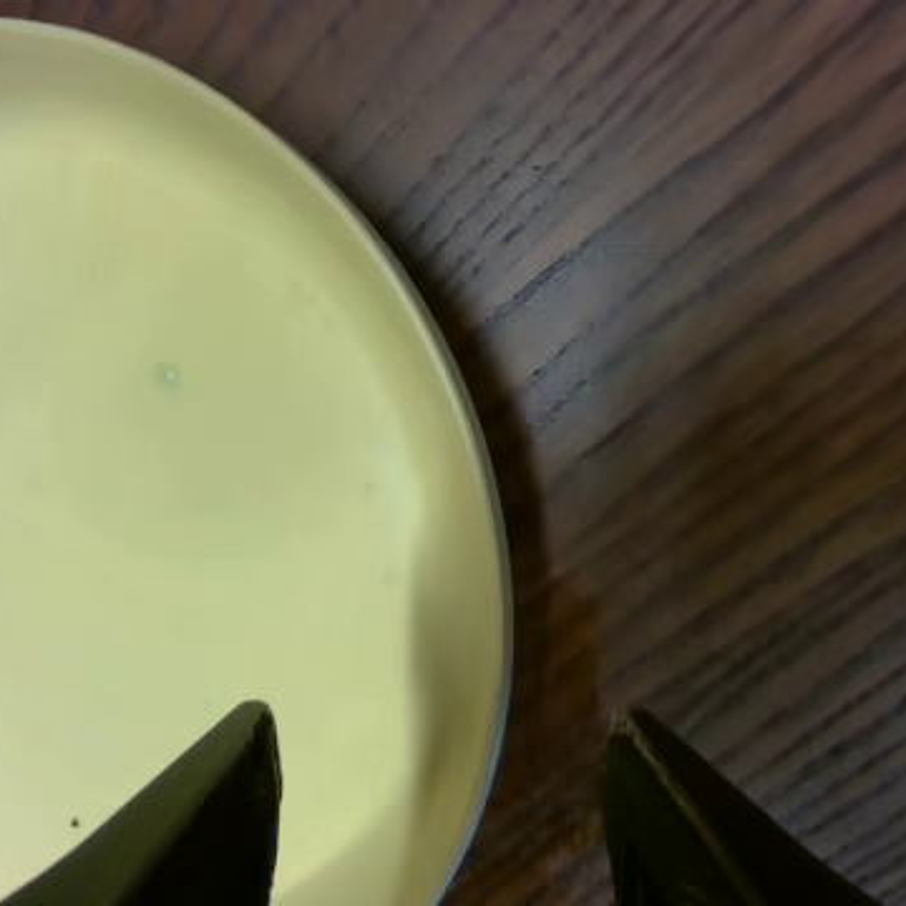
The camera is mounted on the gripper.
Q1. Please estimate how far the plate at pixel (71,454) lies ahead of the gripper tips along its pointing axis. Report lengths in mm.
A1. 65 mm

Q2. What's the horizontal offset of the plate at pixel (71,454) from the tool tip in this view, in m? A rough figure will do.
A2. 0.07 m left

